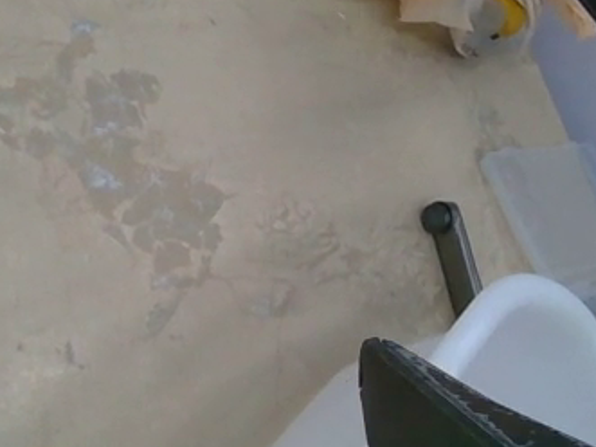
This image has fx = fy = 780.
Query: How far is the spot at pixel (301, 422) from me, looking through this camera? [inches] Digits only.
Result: 18.3
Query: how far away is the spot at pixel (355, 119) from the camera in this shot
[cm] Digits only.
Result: 63.5
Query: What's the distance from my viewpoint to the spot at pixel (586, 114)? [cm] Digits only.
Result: 86.9
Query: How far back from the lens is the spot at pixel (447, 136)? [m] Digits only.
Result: 0.716
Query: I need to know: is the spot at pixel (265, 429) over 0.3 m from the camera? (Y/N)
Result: Y
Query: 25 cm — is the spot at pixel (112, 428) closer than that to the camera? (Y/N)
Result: N
